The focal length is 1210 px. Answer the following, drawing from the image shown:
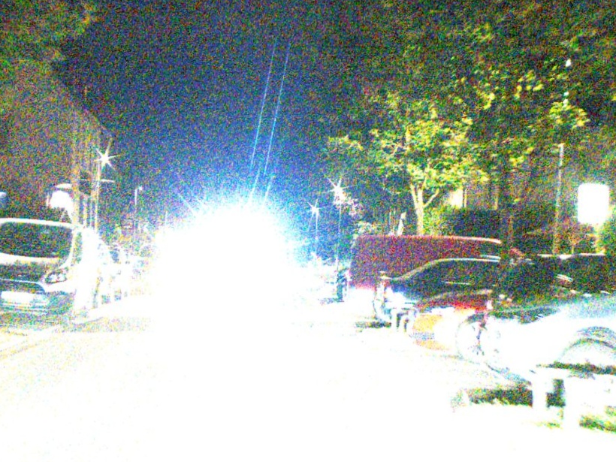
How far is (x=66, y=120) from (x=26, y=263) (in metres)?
33.3

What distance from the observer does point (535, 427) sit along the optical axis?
30.8ft

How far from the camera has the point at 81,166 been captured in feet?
191

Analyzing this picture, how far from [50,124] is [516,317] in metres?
45.9

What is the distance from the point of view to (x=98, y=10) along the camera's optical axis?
18.3 metres

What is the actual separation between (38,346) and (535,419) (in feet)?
32.8

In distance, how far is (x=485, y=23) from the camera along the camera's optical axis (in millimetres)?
20260

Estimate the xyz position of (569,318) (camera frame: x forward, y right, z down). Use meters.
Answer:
(11.75, 2.53, 0.80)

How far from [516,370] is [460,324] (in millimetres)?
5230

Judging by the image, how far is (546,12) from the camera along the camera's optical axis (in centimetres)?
1919

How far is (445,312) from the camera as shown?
17.4m

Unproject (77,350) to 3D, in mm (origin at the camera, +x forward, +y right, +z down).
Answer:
(17897, -3416, 1688)

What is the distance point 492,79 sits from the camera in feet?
68.5

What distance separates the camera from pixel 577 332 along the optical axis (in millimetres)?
11948

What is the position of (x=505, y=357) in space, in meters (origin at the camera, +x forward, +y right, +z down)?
(12.37, 2.01, 1.23)

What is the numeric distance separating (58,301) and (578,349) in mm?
13676

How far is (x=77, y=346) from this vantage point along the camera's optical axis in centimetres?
1856
